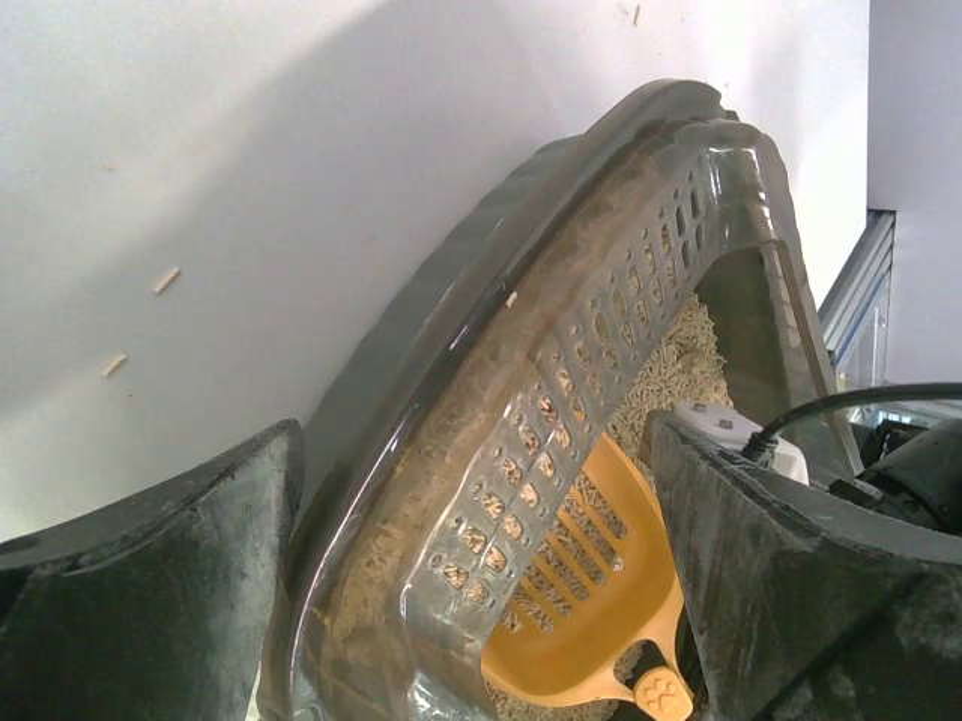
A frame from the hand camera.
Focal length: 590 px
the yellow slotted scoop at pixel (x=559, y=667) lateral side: right
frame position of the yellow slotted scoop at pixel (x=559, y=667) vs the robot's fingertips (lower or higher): lower
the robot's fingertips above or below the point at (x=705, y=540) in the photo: above
